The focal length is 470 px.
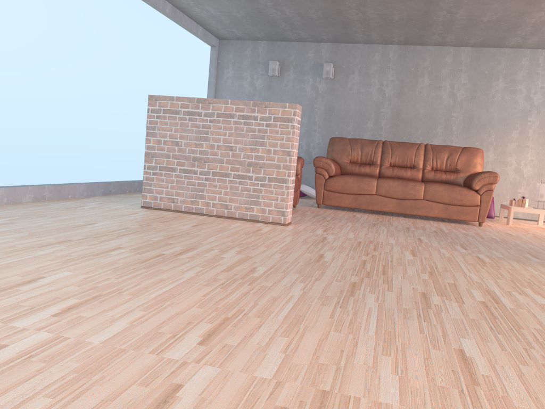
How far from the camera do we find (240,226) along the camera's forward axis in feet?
12.8

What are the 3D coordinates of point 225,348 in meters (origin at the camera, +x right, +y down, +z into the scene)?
(-0.14, 0.43, 1.42)

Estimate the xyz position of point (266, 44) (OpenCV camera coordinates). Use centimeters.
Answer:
(-10, -263, 775)

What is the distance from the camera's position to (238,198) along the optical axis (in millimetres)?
4219

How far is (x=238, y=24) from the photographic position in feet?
22.7

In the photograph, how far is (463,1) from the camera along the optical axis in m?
5.18

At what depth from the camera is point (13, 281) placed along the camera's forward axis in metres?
1.88

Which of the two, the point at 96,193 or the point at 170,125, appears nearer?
the point at 170,125

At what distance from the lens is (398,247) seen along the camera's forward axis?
11.6 ft

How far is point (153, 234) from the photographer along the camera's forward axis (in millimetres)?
3181

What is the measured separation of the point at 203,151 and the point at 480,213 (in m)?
3.35

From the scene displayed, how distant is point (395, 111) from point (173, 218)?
181 inches

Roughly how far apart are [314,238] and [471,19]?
394cm

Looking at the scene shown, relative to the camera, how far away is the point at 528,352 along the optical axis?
1.61 metres

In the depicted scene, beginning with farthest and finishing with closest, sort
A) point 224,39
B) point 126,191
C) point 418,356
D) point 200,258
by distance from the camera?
point 224,39
point 126,191
point 200,258
point 418,356

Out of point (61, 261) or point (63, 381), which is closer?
point (63, 381)

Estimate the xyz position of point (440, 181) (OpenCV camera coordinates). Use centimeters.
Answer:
(219, -29, 615)

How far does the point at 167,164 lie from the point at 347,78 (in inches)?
162

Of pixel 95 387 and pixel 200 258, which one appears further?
pixel 200 258

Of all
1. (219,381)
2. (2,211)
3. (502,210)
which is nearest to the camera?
(219,381)

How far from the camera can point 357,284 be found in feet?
7.63

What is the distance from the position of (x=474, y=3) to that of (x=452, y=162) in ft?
6.34

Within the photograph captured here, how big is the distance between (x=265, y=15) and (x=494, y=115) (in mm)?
3653
